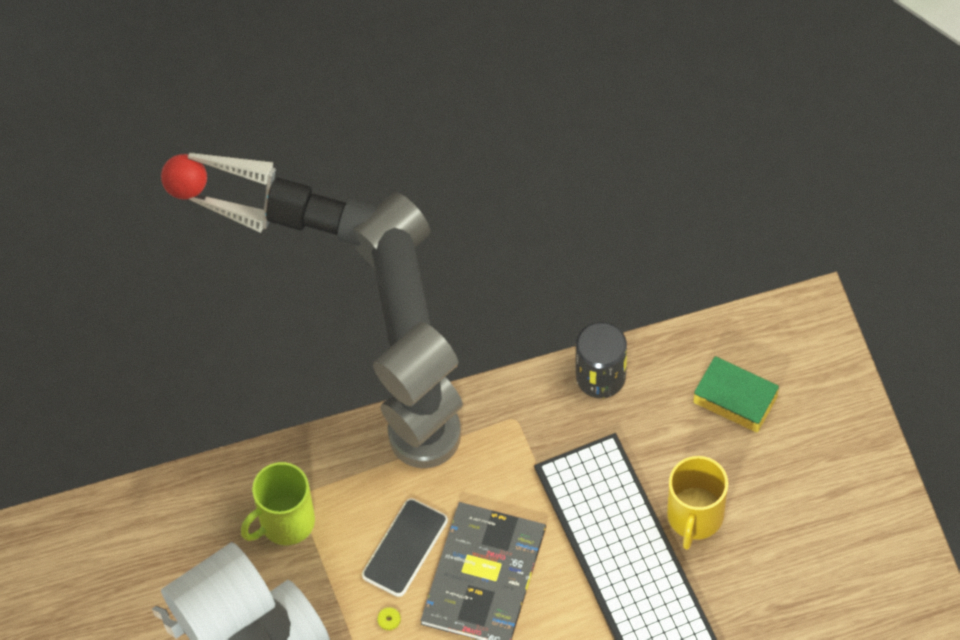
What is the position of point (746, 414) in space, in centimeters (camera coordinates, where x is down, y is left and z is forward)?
(13.7, -38.6, 426.9)

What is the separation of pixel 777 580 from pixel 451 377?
109.8 centimetres

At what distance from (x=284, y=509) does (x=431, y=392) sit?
0.30 metres

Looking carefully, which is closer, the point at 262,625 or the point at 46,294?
the point at 262,625

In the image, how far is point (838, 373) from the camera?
433.4 centimetres

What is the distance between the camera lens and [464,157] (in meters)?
5.34

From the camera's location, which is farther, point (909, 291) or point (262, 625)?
point (909, 291)

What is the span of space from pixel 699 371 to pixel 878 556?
1.262 ft

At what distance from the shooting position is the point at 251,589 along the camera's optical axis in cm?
364.9

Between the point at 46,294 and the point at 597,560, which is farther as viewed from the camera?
the point at 46,294

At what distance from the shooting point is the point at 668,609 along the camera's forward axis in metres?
4.16

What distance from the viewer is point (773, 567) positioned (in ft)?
13.77

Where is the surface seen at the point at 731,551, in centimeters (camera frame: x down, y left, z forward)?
(33.0, -35.9, 421.1)

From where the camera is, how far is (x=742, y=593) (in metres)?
4.18

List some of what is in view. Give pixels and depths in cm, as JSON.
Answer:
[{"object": "mug", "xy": [697, 498], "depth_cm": 424.5}, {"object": "phone", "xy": [404, 547], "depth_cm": 421.8}]

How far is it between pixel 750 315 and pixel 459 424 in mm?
471

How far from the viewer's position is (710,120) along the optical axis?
5.37 m

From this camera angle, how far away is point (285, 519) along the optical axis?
4152mm
